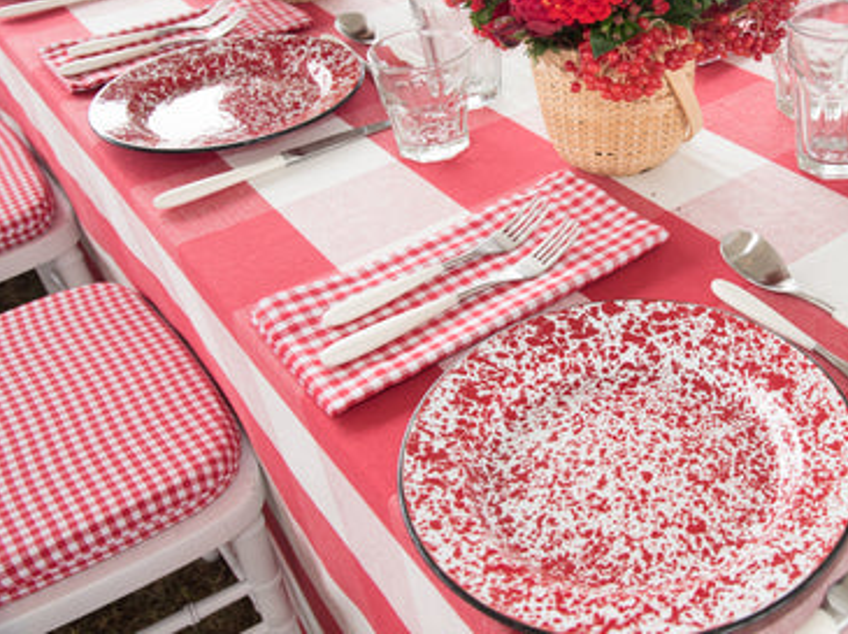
Input: Guess how far the silver knife at (261,168) is from the lens. Report lengths in mm. A rough figure will do.
Output: 1072mm
Input: What is the length of the white plate with red splatter pattern at (226,94) at its widest or tallest, whichever is longer in mm? A rough figure will do.
Output: 233mm
Input: Length of the straight line joining the silver fork at (451,300) and the silver knife at (261,168) in mm? A rough figure will do.
Output: 247mm
Input: Work out how far the folded napkin at (470,317) is from the camera's viewpoint. Report lengths in mm. A rough figure will do.
Output: 904mm
Input: Work out how far the silver fork at (451,300) is from the camera's viewpoint. Report lengths in mm. A rough figure will do.
Output: 907mm
Input: What is the depth value of the water glass at (839,82) in mm? A rough figure will do.
Output: 1000mm
